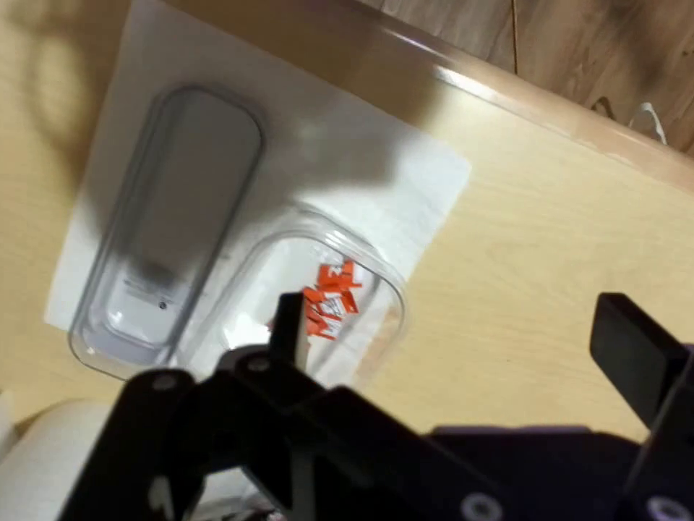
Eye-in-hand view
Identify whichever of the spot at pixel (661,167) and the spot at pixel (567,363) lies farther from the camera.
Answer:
spot at pixel (567,363)
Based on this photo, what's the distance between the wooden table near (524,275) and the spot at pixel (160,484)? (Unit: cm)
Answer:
42.3
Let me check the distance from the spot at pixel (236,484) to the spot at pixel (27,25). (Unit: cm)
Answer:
42.7
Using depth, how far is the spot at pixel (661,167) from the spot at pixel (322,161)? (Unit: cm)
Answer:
27.5
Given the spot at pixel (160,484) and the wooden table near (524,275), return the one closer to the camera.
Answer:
spot at pixel (160,484)
